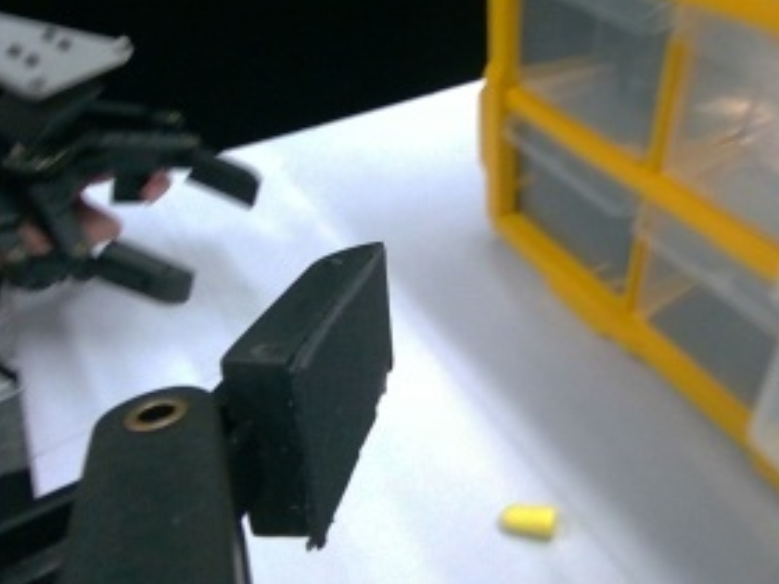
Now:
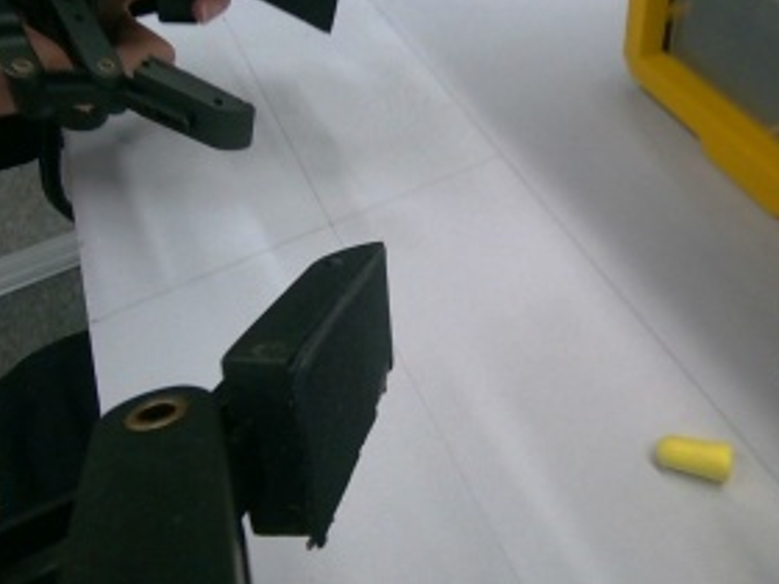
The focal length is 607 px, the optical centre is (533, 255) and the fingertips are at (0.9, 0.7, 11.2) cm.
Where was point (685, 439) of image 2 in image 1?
[523, 506]
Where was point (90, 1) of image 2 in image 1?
[68, 198]
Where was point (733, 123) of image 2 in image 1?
[565, 266]
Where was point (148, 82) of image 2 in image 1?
[110, 260]
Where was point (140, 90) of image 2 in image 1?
[102, 265]
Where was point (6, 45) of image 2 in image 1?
[7, 238]
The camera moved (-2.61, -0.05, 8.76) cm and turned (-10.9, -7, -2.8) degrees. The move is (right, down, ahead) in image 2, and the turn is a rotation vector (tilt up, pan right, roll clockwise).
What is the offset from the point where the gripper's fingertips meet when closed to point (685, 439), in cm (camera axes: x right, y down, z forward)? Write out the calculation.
Same point in image 1: (523, 506)
Lens distortion: small
Without the rotation = (523, 506) rotated by (10.9, 7, 2.8) degrees = (587, 381)
Disparity in x = 587 - 685 = -98 px
Pixels from centre = 587 - 533 = 54 px
Depth = (focal length × move right - pixels from centre × move ahead) / disparity = (607 × (-2.61) - 54 × 8.76) / (-98) = (-1584.27 - 473.04) / (-98) = -2057.31 / (-98) = 21.0 cm
Right of the camera = (x - centre x) × depth / focal length = (685 - 533) × 21.0 / 607 = 5.3 cm
Down from the camera = (y - centre y) × depth / focal length = (439 - 255) × 21.0 / 607 = 6.4 cm
From the fingertips = (right, down, depth) - fingertips = (5.3, 6.4, 21.0) - (0.9, 0.7, 11.2) = (4.4, 5.7, 9.8) cm
Is that point where the fingertips would close? no
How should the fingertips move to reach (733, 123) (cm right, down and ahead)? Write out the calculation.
Same point in image 1: (565, 266)
Lens distortion: small
Without the rotation = (565, 266) rotated by (10.9, 7, 2.8) degrees = (644, 152)
Disparity in x = 644 - 733 = -89 px
Pixels from centre = 644 - 533 = 111 px
Depth = (focal length × move right - pixels from centre × move ahead) / disparity = (607 × (-2.61) - 111 × 8.76) / (-89) = (-1584.27 - 972.36) / (-89) = -2556.63 / (-89) = 28.7 cm
Right of the camera = (x - centre x) × depth / focal length = (733 - 533) × 28.7 / 607 = 9.5 cm
Down from the camera = (y - centre y) × depth / focal length = (123 - 255) × 28.7 / 607 = -6.2 cm
From the fingertips = (right, down, depth) - fingertips = (9.5, -6.2, 28.7) - (0.9, 0.7, 11.2) = (8.6, -6.9, 17.5) cm
Is that point where the fingertips would close? no
